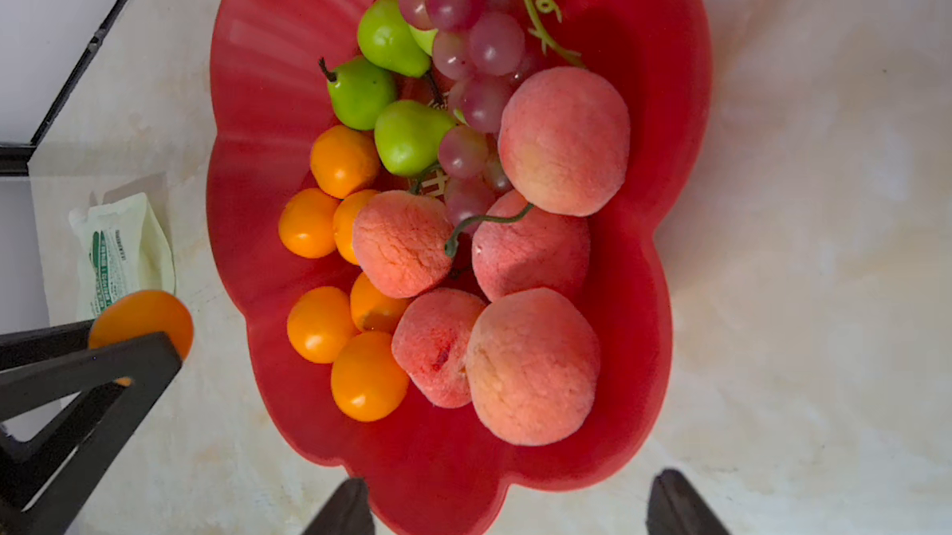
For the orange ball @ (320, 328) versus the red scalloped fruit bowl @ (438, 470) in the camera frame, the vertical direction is up.
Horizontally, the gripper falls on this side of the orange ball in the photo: right
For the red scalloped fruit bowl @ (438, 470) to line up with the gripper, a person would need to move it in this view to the right.
